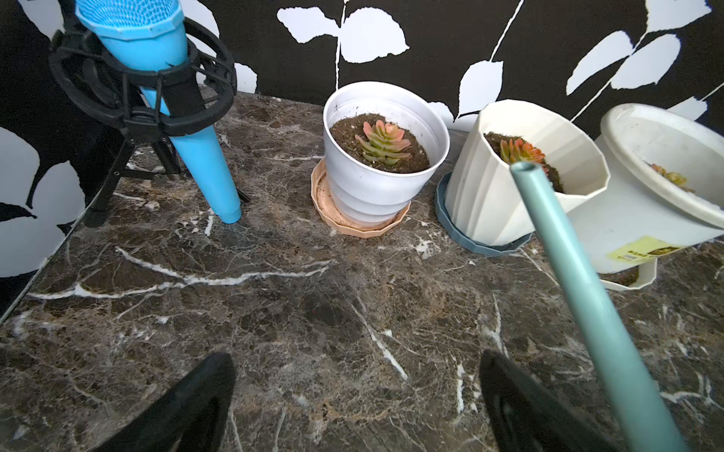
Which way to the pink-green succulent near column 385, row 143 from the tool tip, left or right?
right
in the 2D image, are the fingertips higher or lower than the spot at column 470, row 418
higher
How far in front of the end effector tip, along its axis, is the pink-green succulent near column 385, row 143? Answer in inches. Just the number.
8.4
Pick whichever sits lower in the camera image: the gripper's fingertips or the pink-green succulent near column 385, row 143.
the gripper's fingertips
